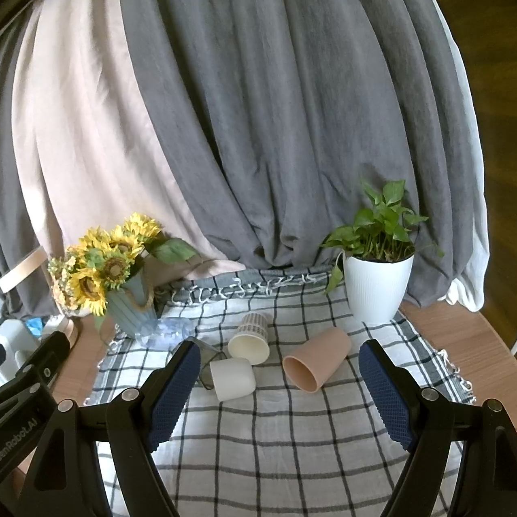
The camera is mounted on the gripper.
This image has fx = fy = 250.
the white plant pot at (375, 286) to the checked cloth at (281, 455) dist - 0.321 meters.
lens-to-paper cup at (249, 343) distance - 0.423 meters.
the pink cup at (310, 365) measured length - 0.121 meters.
